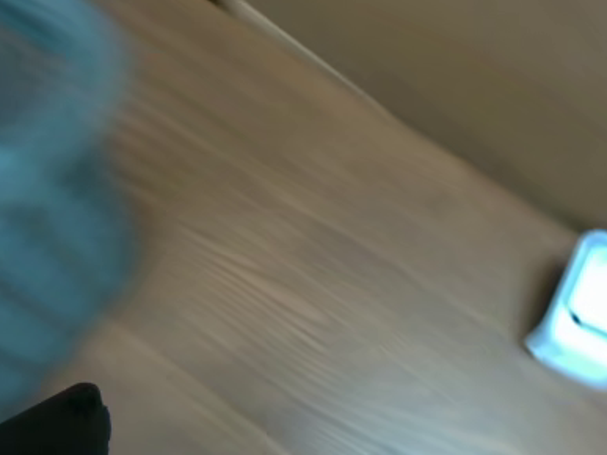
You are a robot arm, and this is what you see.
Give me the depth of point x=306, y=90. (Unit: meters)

0.637 meters from the camera.

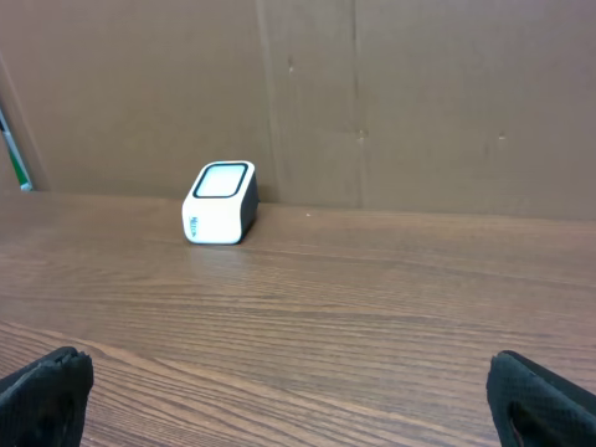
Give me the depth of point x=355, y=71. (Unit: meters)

0.568 meters from the camera.

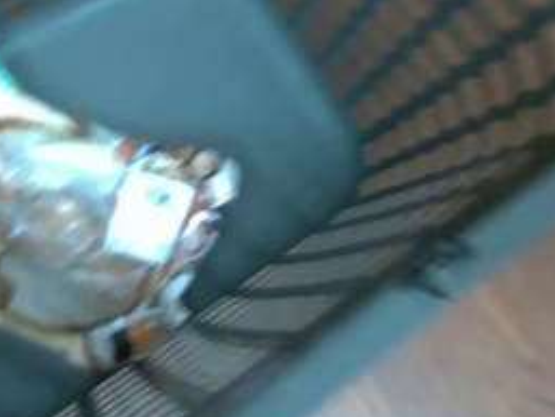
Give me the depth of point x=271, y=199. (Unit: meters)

0.488 meters from the camera.

